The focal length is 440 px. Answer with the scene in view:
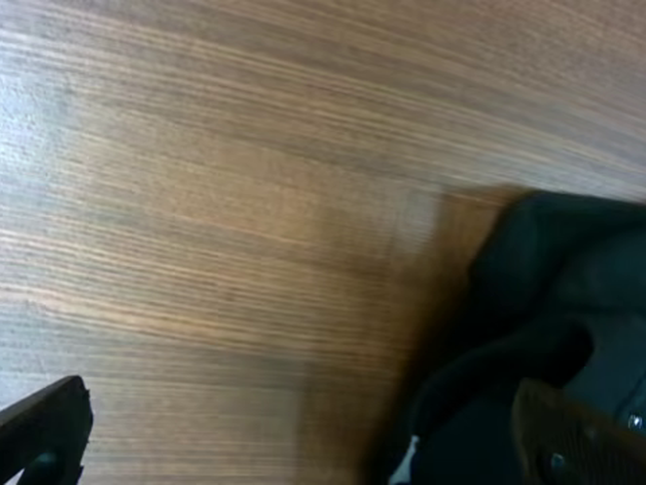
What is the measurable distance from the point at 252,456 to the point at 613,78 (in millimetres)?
292

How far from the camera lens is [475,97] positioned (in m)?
0.232

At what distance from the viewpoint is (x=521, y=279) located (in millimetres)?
247

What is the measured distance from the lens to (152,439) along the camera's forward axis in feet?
0.698

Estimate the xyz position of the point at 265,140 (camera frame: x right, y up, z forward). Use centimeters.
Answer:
(-2.7, 4.8, 20.4)

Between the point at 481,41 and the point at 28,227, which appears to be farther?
the point at 481,41

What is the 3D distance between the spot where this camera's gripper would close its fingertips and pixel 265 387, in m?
0.139

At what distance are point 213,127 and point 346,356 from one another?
13.5 centimetres

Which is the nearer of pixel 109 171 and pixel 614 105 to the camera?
pixel 109 171

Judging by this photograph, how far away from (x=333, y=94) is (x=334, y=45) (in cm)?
2.3

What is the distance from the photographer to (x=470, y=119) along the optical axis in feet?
0.766

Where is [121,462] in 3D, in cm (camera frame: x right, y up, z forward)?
(-10.0, -10.9, 21.0)

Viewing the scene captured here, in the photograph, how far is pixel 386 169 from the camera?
0.737 ft

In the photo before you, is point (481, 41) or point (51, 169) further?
point (481, 41)

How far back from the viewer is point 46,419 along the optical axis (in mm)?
77

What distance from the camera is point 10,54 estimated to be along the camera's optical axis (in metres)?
0.169

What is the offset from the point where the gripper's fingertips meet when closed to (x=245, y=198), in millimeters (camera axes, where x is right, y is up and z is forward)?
(-32, 55, 111)

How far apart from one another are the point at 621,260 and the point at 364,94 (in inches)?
6.80

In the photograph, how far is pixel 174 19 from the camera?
185 mm

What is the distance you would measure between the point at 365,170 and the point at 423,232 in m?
0.047

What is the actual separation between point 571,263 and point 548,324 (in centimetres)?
3.6

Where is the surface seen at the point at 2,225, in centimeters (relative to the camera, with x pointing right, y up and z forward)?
(-13.6, 0.7, 17.8)

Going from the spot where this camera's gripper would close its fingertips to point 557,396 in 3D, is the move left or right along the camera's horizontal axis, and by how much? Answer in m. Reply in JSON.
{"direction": "right", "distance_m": 0.049}

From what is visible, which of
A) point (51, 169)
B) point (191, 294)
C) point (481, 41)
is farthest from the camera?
point (481, 41)

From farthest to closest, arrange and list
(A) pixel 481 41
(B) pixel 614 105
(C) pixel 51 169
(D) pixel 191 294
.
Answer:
(B) pixel 614 105 → (A) pixel 481 41 → (D) pixel 191 294 → (C) pixel 51 169

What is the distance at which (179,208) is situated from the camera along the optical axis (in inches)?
7.81

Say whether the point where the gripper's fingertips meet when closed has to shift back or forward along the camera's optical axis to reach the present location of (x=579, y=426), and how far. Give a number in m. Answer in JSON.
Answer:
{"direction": "back", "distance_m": 0.020}
